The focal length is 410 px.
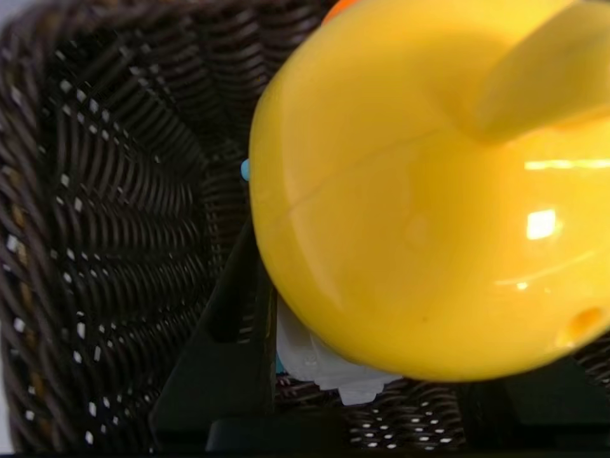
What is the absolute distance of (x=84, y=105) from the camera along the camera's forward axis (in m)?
0.138

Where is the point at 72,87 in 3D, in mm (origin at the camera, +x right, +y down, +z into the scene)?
(-74, -45, 132)

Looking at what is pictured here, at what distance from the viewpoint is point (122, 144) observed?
6.17 inches

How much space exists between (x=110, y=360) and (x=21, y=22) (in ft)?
0.341

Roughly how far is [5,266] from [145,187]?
0.067 metres

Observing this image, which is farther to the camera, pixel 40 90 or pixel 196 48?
pixel 196 48

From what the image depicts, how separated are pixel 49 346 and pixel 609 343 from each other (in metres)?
0.246

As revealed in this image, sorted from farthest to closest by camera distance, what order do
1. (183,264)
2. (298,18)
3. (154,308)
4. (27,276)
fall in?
(183,264), (154,308), (298,18), (27,276)

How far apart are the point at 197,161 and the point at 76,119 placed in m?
0.078

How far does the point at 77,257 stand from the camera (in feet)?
0.422

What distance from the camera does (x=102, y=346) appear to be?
13.2cm

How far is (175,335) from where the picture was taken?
0.570 ft

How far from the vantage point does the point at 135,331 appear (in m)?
0.150

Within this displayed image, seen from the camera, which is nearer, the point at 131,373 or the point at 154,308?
the point at 131,373

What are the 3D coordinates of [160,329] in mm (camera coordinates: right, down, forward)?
(-57, 40, 165)

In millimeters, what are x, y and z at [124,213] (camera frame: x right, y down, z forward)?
(-68, -6, 156)

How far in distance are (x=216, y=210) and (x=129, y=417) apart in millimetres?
109

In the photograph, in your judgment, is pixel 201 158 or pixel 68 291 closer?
pixel 68 291

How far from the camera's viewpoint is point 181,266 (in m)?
0.191

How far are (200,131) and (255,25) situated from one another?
0.071 meters

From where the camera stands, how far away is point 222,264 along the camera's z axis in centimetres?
21.3

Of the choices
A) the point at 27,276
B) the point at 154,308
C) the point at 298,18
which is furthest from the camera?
the point at 154,308

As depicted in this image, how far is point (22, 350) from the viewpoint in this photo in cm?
11.1
